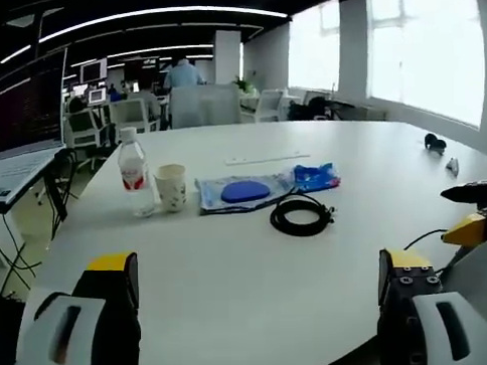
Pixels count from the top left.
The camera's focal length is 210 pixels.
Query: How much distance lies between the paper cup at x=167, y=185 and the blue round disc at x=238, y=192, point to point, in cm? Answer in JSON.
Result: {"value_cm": 15.8}
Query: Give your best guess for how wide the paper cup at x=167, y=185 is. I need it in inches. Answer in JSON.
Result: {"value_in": 2.2}
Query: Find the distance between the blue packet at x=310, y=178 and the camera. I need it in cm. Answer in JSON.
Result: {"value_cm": 53.1}
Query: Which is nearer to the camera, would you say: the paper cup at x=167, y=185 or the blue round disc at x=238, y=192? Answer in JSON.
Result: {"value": "paper cup"}
